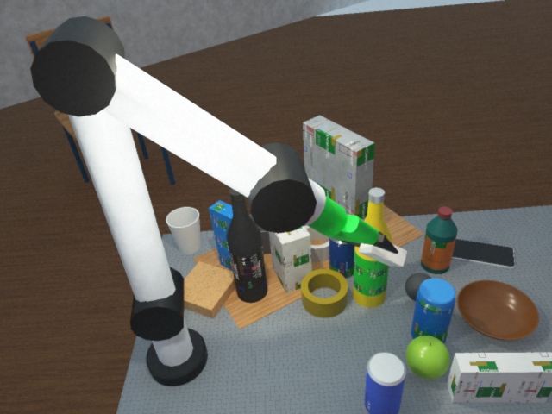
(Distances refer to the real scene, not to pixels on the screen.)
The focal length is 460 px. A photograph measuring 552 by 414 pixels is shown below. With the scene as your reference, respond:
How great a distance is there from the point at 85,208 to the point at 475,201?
2.047m

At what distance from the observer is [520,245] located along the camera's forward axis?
1.172 metres

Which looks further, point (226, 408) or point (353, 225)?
point (226, 408)

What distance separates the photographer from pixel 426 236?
108.0 cm

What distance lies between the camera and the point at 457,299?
1.002 metres

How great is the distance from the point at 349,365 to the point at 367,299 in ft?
0.528

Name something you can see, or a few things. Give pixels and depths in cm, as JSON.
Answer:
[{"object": "can", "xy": [384, 384], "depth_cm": 76.9}, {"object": "cup", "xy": [185, 234], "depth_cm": 118.4}, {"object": "bottle", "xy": [367, 267], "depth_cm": 97.3}, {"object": "block", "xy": [384, 254], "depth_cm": 84.8}]

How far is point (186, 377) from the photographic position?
916 mm

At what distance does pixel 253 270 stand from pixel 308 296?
13.7 centimetres

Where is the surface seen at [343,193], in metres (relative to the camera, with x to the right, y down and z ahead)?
(0.167, -0.033, 1.126)

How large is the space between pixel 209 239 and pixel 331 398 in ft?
1.871

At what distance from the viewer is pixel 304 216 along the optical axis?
2.161ft

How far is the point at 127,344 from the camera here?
1.749 m

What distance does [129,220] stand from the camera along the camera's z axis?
69.5 centimetres

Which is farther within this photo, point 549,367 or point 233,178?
point 549,367

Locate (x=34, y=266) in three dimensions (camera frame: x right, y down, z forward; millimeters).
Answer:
(-1132, 281, 2139)

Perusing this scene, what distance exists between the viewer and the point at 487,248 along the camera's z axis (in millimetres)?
1159

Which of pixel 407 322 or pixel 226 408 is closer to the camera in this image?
pixel 226 408
